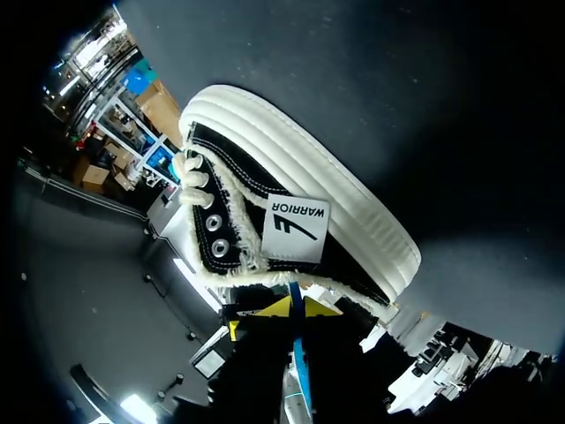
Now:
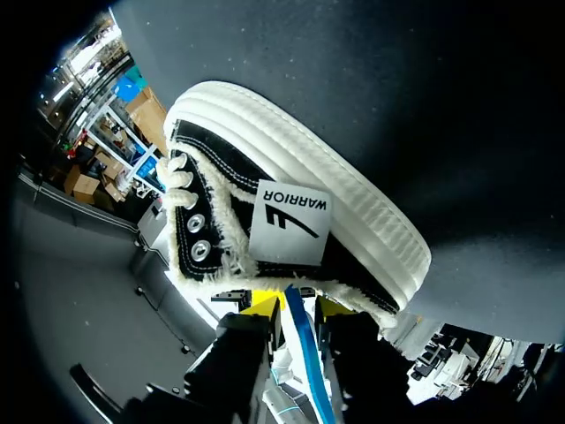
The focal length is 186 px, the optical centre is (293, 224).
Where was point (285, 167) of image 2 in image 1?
[294, 176]
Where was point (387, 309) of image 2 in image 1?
[378, 301]
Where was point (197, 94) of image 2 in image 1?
[211, 99]
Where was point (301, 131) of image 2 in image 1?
[309, 141]
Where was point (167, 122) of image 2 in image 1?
[182, 122]
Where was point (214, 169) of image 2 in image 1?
[229, 173]
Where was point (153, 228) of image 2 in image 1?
[162, 216]
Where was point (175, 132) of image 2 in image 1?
[191, 133]
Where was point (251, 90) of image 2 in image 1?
[262, 98]
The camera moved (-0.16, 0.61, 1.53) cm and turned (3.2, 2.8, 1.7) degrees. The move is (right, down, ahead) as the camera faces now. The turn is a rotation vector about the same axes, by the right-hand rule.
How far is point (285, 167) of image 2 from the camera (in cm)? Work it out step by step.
In image 1: (294, 176)
Lens distortion: small
Corrected for the turn = (294, 176) rotated by (-3.2, -2.8, -1.7) degrees = (284, 187)
Parallax in y = 187 - 167 = 20 px
Pixels from centre = 187 - 224 = -37 px
Depth = (focal length × move down - pixels from centre × move ahead) / parallax = (186 × 0.61 - (-37) × 1.53) / 20 = (113.46 - (-56.61)) / 20 = 170.07 / 20 = 8.5 cm
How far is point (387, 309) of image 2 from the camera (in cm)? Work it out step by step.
In image 1: (378, 301)
Lens distortion: too large to triangulate
Depth ≈ 8.8 cm
